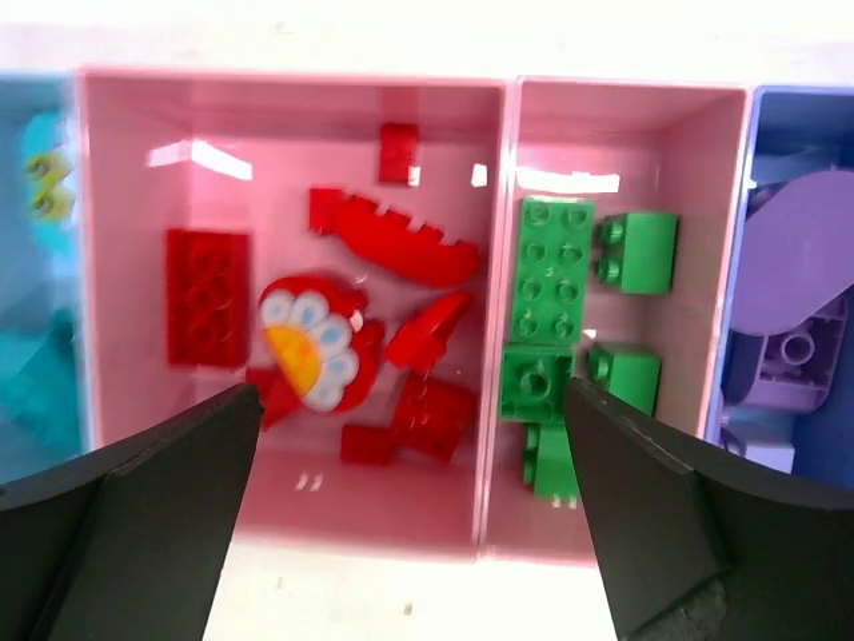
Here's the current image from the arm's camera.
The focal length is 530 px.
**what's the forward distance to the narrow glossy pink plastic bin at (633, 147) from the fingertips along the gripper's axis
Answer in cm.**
About 12.3 centimeters.

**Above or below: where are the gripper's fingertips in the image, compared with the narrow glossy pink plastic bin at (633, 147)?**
Below.

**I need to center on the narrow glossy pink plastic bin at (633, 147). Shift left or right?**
Right.

